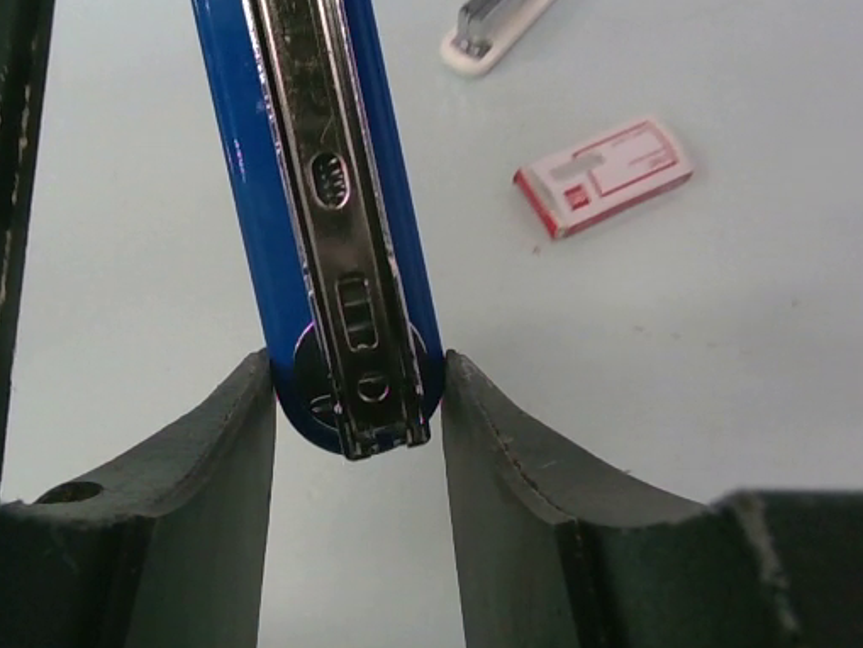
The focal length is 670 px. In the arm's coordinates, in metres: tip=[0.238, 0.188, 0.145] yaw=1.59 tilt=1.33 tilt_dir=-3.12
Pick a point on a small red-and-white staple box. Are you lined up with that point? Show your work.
Small red-and-white staple box: at (582, 185)
Where the gripper would land if lowered vertically: (360, 370)
Gap right in the image ≈ 0.098 m
Gap up in the image ≈ 0.127 m
Image right, in the arm's axes = (cos(yaw), sin(yaw)) = (cos(1.59), sin(1.59)) = (-0.019, 1.000)
Image up, in the arm's axes = (-sin(yaw), cos(yaw)) = (-1.000, -0.019)
Move = gap right · image right + gap up · image up = 0.098 · (-0.019, 1.000) + 0.127 · (-1.000, -0.019) = (-0.129, 0.096) m
New position = tip + move = (0.238, 0.188) + (-0.129, 0.096) = (0.109, 0.284) m
Distance to move = √((-0.129)² + 0.096²) = 0.161 m
Lined up (within 0.02 m)? 0.161 ≥ 0.02, so no
